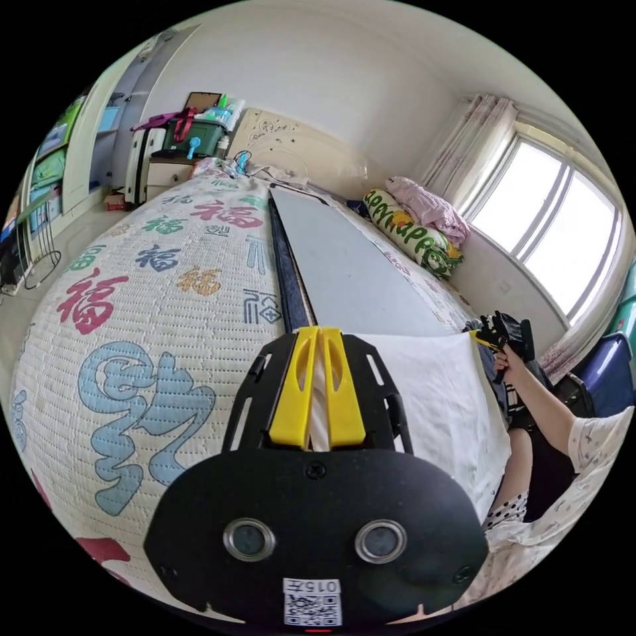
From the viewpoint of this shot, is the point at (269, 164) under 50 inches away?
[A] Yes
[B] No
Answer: [B] No
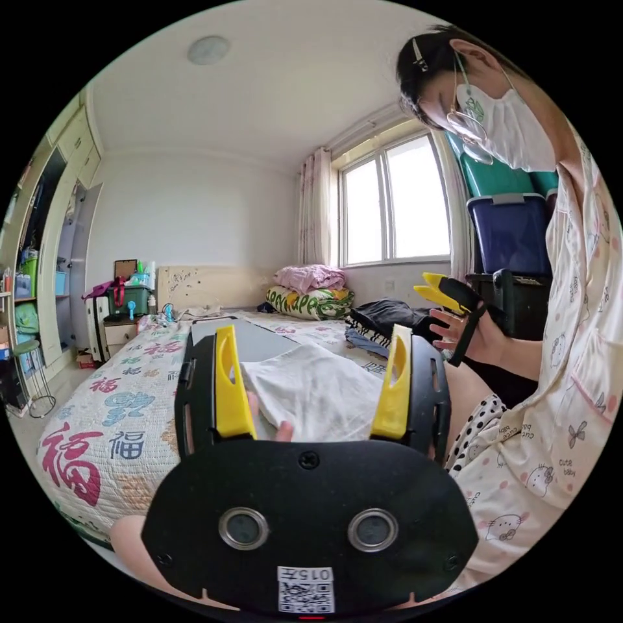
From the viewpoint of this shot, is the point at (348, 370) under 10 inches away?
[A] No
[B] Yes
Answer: [A] No
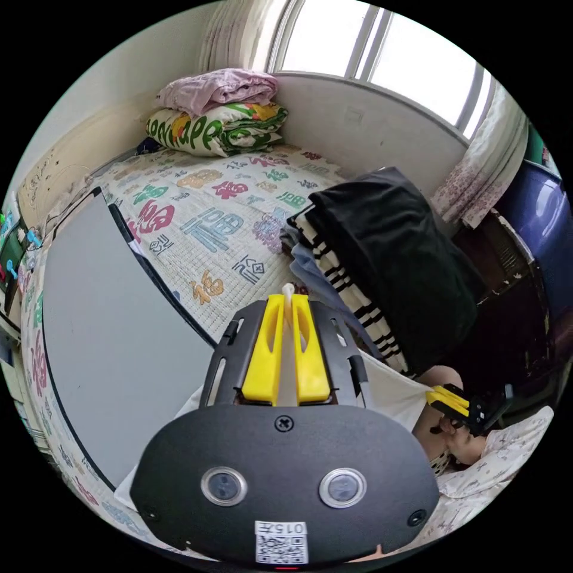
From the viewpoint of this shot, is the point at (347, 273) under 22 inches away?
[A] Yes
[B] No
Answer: [A] Yes
